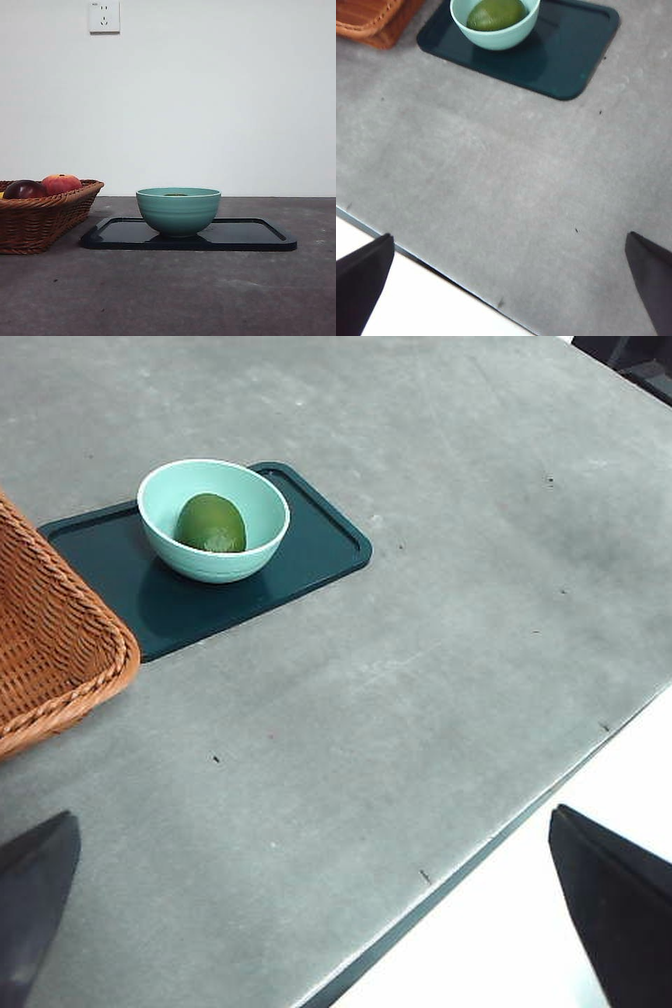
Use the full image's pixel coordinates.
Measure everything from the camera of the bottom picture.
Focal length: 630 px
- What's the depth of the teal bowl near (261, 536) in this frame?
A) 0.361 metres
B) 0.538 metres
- B)
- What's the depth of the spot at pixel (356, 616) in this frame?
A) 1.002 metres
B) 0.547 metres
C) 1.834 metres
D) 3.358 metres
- B)
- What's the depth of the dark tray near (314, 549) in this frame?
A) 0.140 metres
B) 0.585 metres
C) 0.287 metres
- B)
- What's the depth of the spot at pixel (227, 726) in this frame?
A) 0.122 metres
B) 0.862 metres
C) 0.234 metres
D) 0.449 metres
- D)
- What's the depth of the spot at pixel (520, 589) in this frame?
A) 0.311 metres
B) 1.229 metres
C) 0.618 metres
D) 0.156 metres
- C)
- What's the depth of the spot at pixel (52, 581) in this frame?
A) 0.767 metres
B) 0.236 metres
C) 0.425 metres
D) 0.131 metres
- C)
